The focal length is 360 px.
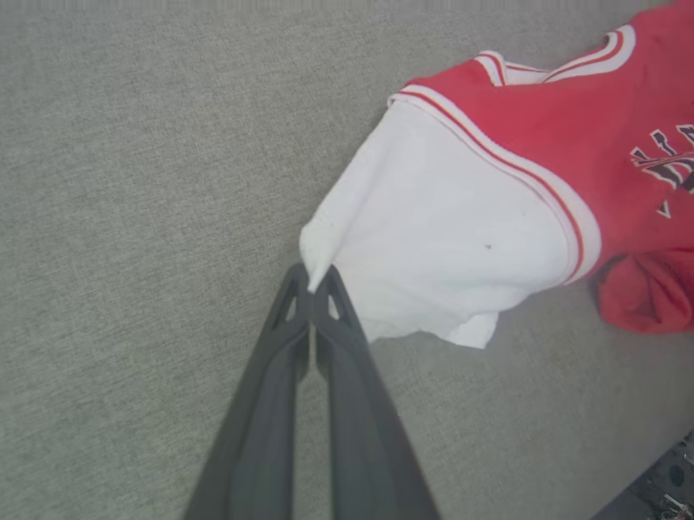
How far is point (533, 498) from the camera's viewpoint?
18.7 cm

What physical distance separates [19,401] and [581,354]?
273mm

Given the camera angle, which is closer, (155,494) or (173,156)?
(155,494)

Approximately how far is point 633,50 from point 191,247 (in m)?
0.300

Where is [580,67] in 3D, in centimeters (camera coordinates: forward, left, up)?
(21.0, -14.0, 11.6)

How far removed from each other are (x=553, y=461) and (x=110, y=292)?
0.776ft

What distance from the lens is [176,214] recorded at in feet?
0.528

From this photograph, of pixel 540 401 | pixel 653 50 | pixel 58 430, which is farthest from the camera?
pixel 653 50

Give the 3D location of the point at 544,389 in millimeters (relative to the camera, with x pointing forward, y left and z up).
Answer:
(194, -105, -69)

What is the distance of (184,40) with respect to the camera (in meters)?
0.186

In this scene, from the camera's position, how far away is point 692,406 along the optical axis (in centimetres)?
22.9

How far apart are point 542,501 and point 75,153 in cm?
29.5

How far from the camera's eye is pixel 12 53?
165 millimetres

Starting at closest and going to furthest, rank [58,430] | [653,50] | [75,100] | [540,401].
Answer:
[58,430], [75,100], [540,401], [653,50]

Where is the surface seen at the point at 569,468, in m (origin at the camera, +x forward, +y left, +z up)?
(0.195, -0.120, -0.113)

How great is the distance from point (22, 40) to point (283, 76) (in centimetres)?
14.3

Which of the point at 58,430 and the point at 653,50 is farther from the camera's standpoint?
the point at 653,50

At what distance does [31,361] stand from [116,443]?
4.9 centimetres

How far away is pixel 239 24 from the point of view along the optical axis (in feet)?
0.642

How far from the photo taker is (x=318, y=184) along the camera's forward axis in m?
0.180

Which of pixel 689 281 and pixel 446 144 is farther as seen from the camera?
pixel 689 281

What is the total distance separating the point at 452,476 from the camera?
0.174 metres

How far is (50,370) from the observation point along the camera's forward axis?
0.449 ft
